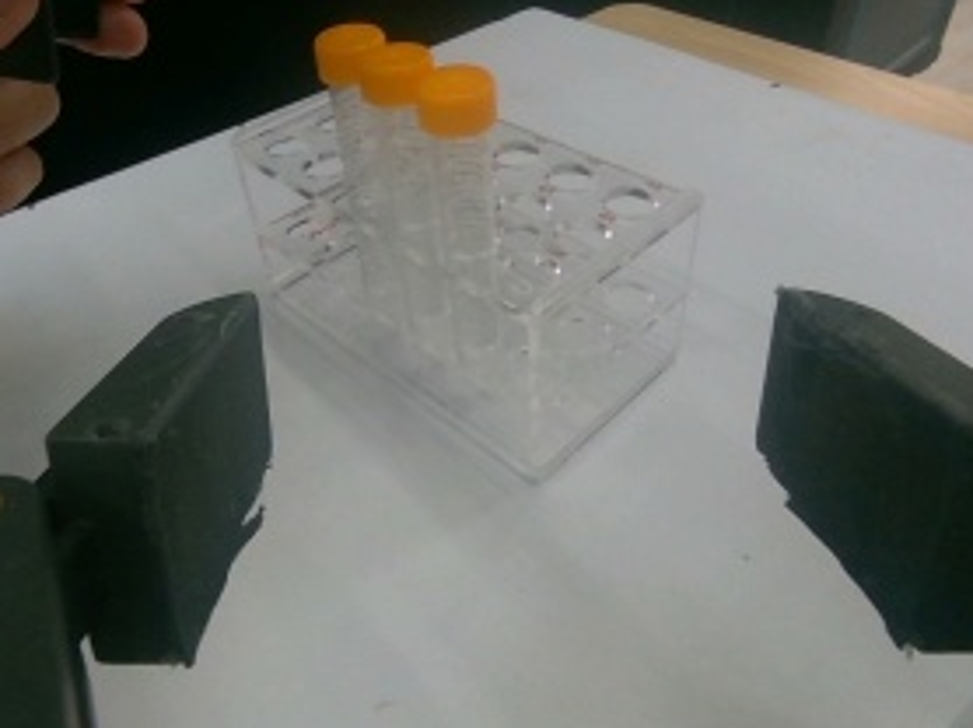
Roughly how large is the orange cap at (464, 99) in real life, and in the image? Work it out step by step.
Physical size ≈ 1.9 cm
Edges: (418, 99), (495, 99)
Apparent size = 495 − 418 = 77 px
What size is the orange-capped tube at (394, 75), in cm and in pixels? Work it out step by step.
Physical size ≈ 1.8 cm
Edges: (362, 75), (425, 75)
Apparent size = 425 − 362 = 63 px
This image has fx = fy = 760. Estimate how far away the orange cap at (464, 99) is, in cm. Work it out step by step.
Depth = focal length × physical size ÷ apparent size = 760 × 1.9 ÷ 77 = 18.8 cm
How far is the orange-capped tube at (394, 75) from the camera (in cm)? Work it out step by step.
Depth = focal length × physical size ÷ apparent size = 760 × 1.8 ÷ 63 = 21.7 cm
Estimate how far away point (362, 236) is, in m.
0.258
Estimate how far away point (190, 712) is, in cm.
20.3
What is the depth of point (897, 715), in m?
0.191
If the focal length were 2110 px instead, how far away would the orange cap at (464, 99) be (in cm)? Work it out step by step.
Depth = focal length × physical size ÷ apparent size = 2110 × 1.9 ÷ 77 = 52.1 cm
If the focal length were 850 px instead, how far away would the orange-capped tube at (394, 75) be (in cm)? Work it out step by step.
Depth = focal length × physical size ÷ apparent size = 850 × 1.8 ÷ 63 = 24.3 cm
